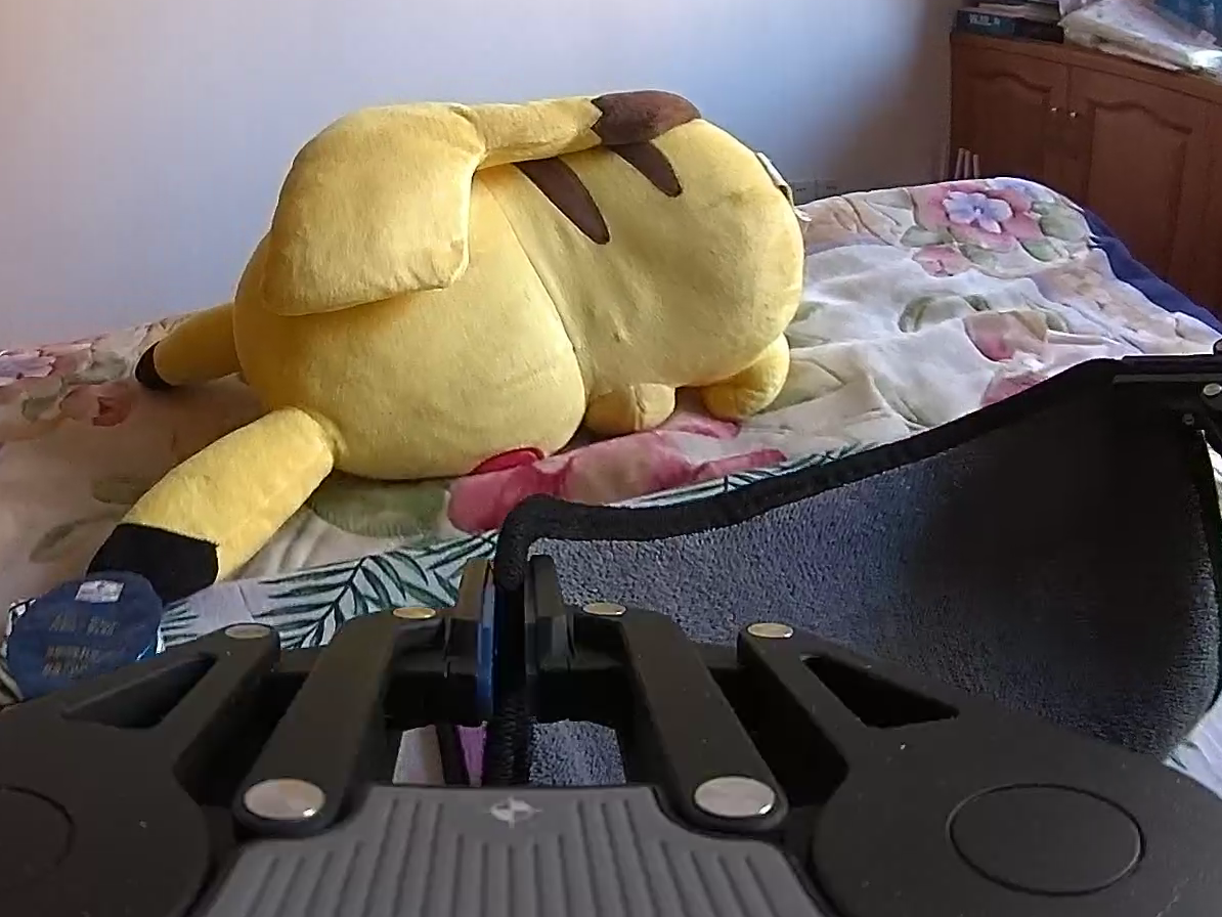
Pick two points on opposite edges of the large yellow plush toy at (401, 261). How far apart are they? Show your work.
True size ≈ 21.9 cm
Opposite edges: (354, 115), (469, 471)
Size in the image = √((469 - 354)² + (471 - 115)²) = 374 px
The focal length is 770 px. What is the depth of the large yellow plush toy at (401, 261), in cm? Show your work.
Depth = focal length · true size / size in the image = 770 · 21.9 / 374 = 45.1 cm
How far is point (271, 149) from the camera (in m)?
1.314
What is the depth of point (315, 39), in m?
1.237
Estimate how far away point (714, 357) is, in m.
0.485
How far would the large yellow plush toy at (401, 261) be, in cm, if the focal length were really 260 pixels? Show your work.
Depth = focal length · true size / size in the image = 260 · 21.9 / 374 = 15.2 cm
